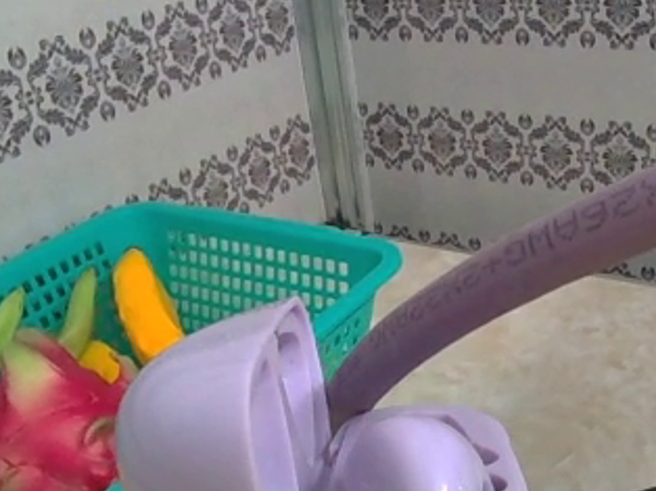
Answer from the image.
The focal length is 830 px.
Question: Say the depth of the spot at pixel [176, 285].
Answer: Roughly 25.6 in.

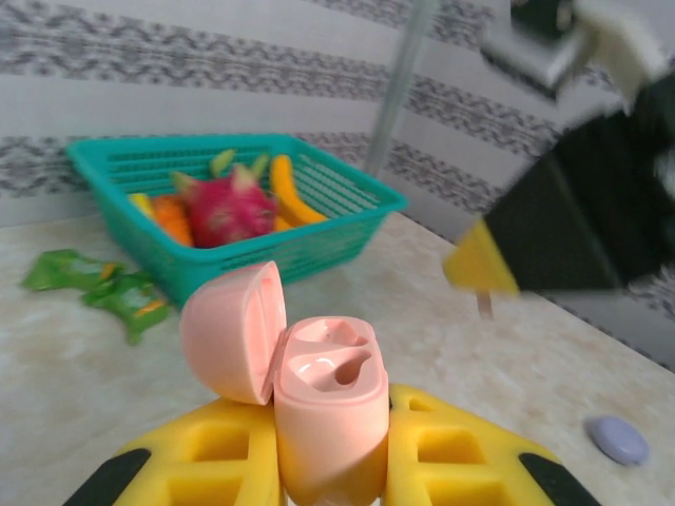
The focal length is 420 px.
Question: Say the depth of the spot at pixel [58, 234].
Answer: Roughly 19.0 in.

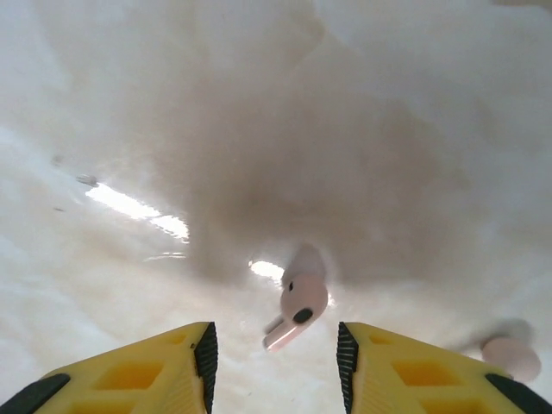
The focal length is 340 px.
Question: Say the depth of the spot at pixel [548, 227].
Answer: Roughly 3.9 in.

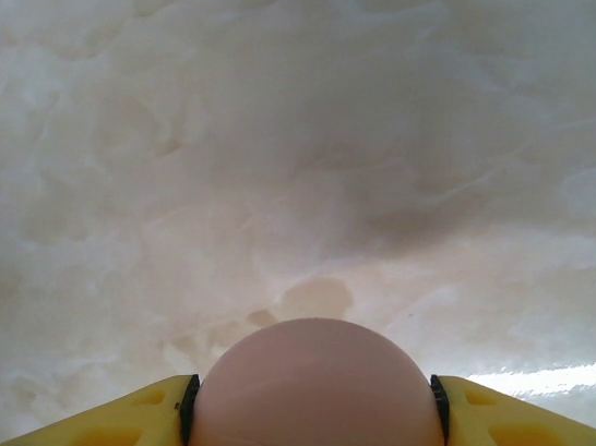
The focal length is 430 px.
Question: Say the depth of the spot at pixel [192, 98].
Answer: Roughly 5.8 in.

